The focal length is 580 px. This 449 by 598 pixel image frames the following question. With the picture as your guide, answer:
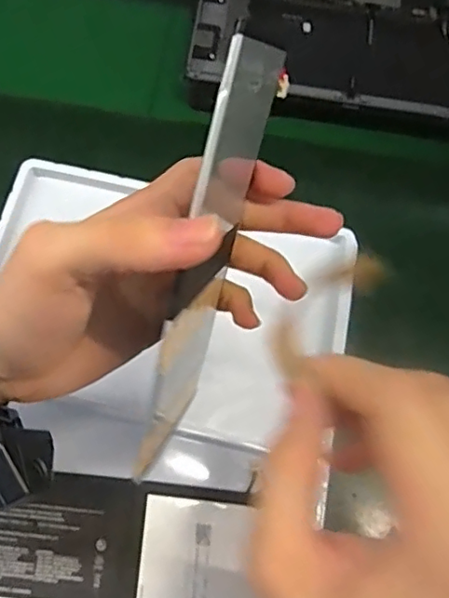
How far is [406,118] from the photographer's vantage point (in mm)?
458

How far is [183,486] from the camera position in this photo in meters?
0.337

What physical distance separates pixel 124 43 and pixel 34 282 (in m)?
0.482

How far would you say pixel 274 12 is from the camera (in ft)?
1.601

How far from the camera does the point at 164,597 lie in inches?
12.44

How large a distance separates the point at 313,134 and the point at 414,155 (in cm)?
7.6

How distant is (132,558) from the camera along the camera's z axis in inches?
12.61

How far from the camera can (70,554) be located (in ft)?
1.036

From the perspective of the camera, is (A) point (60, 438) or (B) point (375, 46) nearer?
(A) point (60, 438)

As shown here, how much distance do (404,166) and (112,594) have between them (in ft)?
1.163

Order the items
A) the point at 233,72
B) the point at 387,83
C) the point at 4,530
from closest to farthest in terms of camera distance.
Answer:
the point at 233,72 → the point at 4,530 → the point at 387,83

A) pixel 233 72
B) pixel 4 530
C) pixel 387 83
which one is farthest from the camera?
pixel 387 83

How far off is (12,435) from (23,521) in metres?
0.118

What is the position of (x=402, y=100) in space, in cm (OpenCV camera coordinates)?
(13.2, -15.0, 46.4)

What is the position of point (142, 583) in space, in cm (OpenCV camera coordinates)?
(-4.6, 15.7, 31.7)

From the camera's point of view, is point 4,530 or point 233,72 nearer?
point 233,72

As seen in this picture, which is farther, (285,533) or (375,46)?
(375,46)

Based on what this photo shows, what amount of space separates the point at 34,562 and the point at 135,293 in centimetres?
17.2

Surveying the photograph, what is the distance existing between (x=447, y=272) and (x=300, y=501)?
281 mm

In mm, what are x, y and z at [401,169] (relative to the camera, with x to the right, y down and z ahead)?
(129, -96, 455)

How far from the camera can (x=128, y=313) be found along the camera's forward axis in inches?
10.12

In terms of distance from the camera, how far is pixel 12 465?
0.224m

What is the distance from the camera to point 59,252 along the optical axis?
0.187 m
